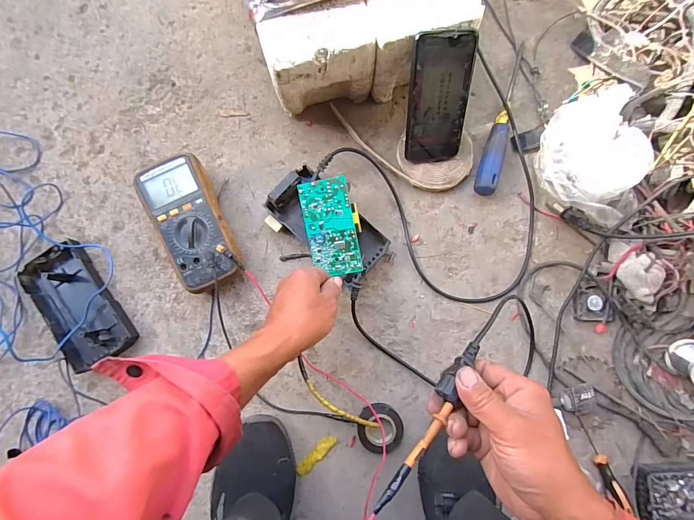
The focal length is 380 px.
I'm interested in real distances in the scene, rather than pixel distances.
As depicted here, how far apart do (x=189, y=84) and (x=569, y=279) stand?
2.123ft

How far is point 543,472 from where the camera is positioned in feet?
0.912

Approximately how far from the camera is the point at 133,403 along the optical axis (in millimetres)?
286

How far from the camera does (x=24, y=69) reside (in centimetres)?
56.0

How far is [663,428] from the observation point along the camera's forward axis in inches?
21.41

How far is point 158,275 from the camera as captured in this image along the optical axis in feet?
1.770

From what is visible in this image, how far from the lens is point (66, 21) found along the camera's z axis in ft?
1.848

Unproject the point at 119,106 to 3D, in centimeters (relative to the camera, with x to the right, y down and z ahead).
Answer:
(-33.8, -22.9, 55.8)

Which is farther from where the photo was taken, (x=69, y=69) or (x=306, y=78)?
(x=69, y=69)

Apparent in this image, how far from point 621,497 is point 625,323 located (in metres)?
0.239

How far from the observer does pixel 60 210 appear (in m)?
0.544

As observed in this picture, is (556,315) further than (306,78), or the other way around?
(556,315)

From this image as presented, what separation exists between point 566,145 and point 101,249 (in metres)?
0.680

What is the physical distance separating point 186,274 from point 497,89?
1.715ft

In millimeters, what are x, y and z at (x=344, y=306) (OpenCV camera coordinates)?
(-3, 67, 540)

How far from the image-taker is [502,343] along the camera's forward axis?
0.560m

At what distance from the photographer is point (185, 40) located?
1.864 ft

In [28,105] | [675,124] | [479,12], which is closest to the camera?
[479,12]

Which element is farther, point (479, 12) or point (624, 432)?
point (624, 432)

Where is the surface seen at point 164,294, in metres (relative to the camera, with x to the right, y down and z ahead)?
(-0.261, 0.050, 0.538)

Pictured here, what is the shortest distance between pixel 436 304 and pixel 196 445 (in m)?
0.371

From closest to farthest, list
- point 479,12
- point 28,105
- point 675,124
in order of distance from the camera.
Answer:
point 479,12 → point 675,124 → point 28,105

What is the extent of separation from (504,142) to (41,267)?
0.686m
